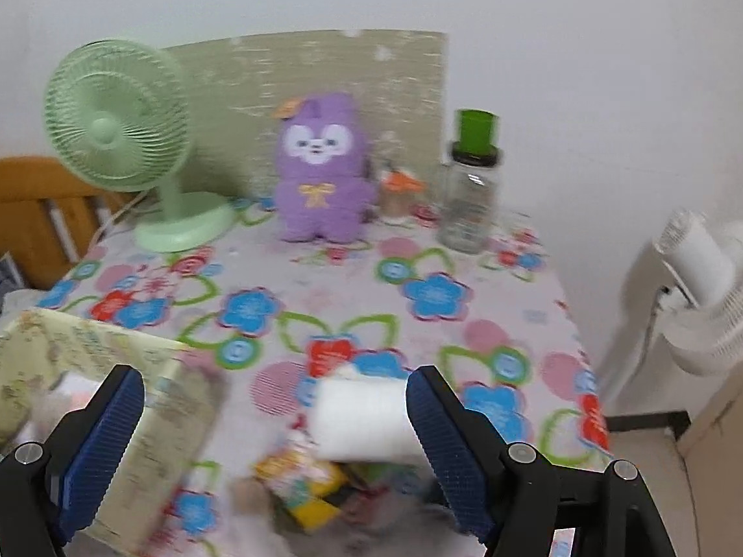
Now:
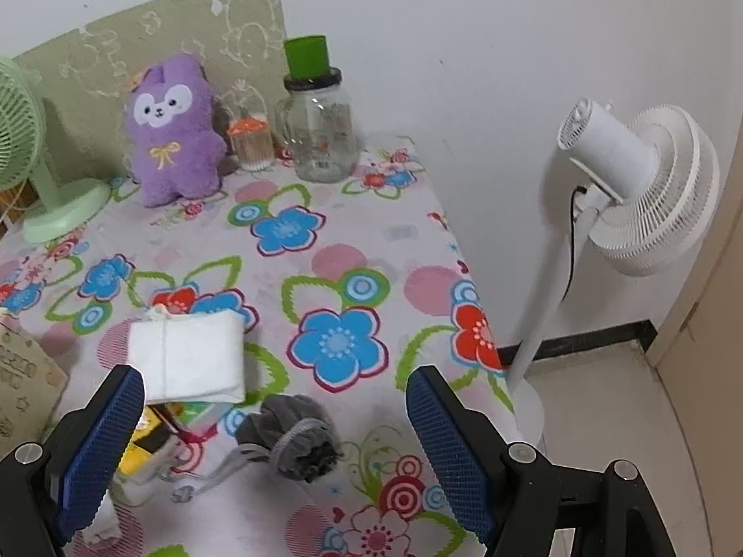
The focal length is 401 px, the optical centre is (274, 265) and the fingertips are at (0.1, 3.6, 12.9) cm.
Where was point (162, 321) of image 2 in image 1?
[359, 382]
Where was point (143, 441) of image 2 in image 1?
[329, 497]
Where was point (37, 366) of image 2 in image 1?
[201, 405]
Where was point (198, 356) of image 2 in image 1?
[387, 419]
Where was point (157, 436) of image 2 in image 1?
[342, 492]
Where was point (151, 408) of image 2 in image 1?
[336, 464]
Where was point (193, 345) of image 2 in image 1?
[384, 408]
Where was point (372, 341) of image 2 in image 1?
[519, 417]
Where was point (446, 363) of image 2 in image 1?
[572, 442]
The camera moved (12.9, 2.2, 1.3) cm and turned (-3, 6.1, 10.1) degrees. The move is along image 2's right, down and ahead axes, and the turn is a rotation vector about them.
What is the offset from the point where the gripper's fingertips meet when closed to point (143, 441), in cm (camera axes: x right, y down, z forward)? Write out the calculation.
In image 1: (329, 497)
Lens distortion: too large to triangulate
Depth ~ 24.7 cm
Right of the camera ~ -9.0 cm
Down from the camera ~ 12.2 cm
From the fingertips = (right, down, depth) - fingertips = (-9.0, 12.2, 24.7) - (0.1, 3.6, 12.9) = (-9.1, 8.6, 11.8) cm
Is that point where the fingertips would close? no
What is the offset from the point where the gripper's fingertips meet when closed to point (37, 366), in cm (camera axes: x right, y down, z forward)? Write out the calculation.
In image 1: (201, 405)
Lens distortion: too large to triangulate
Depth ~ 29.1 cm
Right of the camera ~ -20.2 cm
Down from the camera ~ 8.7 cm
From the fingertips = (right, down, depth) - fingertips = (-20.2, 8.7, 29.1) - (0.1, 3.6, 12.9) = (-20.3, 5.1, 16.2) cm
Is that point where the fingertips would close? no
